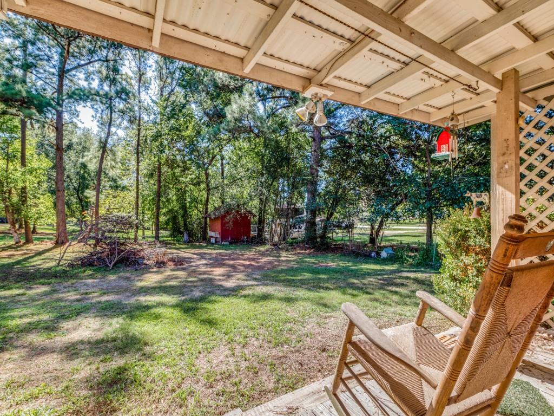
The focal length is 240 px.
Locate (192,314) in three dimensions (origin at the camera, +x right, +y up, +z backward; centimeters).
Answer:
(-109, -139, -316)

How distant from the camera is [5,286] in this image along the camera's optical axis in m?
4.45

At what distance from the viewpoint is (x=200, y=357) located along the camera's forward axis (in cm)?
219

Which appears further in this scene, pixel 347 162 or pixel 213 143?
pixel 213 143

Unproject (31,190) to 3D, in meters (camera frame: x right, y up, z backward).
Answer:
(-9.78, 0.70, -9.71)

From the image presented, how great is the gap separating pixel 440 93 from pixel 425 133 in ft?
19.8

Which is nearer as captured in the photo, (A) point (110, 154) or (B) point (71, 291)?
(B) point (71, 291)

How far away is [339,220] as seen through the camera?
935 centimetres

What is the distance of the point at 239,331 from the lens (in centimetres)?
269

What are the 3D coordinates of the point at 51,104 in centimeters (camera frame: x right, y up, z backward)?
(-640, 293, -691)

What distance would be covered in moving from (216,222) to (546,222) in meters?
12.2

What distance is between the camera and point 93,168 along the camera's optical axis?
16812 millimetres

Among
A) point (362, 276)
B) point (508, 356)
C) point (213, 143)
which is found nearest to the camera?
point (508, 356)

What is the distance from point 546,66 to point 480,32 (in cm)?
112

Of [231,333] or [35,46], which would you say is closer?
[231,333]

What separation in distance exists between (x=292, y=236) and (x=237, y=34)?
10264 mm

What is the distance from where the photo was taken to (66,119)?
11008 millimetres

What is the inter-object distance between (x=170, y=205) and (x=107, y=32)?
14581mm

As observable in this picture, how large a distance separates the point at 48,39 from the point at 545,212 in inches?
525

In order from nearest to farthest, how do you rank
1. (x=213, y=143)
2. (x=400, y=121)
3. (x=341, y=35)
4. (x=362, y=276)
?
(x=341, y=35), (x=362, y=276), (x=400, y=121), (x=213, y=143)

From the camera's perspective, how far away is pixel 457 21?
1.72 metres

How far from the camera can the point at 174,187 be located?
13805 mm

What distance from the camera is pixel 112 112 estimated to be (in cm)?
1120
